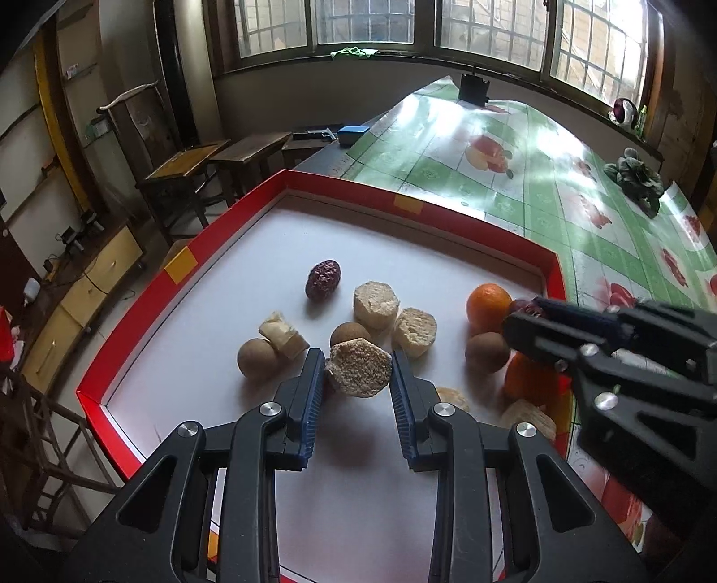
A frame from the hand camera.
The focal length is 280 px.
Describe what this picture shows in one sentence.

A black gripper holds a pale, rough-textured piece above a white tray with a red rim, which contains other small food-like items, while a second black gripper reaches in from the right.

Give me the direct distance from the date @ 324,279 to the orange @ 489,306. Report lengths in cm. Return JSON.

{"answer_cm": 10.0}

How far does the camera sit from the point at 555,399, in cm? Return JSON.

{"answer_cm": 11.4}

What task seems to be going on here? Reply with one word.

Sorting

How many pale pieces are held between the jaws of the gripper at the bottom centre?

Just one

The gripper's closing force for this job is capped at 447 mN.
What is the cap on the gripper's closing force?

The closing force is capped at 447 mN.

Depth estimate for the date @ 324,279, please. Report lengths in cm. Return JSON.

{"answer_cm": 16.9}

How far would I have to move to get from the point at 345,460 to the tray @ 153,305 in a straight line, in cm? Return JSON.

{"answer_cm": 15.9}

